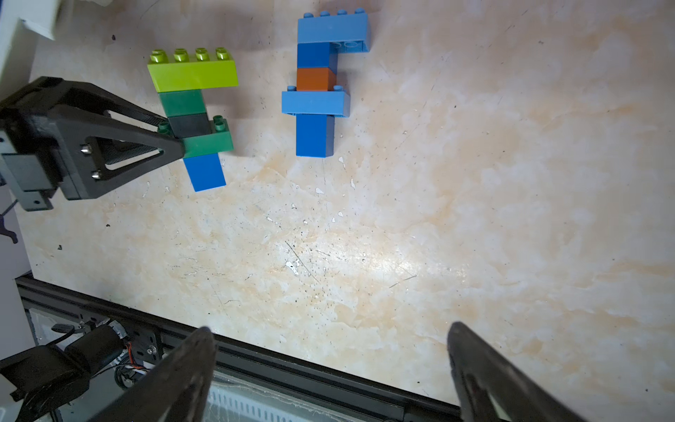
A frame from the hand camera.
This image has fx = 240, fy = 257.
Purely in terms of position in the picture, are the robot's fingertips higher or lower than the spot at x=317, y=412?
higher
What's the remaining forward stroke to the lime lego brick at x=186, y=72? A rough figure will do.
~157 mm
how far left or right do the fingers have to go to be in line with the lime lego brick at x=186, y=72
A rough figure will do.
121 mm left
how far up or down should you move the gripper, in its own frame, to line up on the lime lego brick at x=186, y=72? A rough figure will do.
90 mm up
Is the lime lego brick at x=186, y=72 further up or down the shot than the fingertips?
up
